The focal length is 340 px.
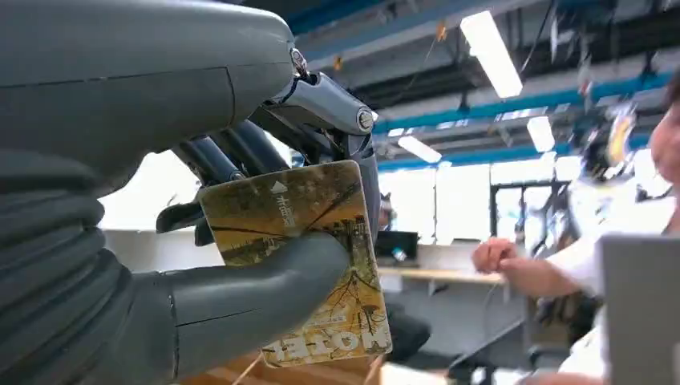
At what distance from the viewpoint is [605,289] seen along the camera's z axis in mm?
232
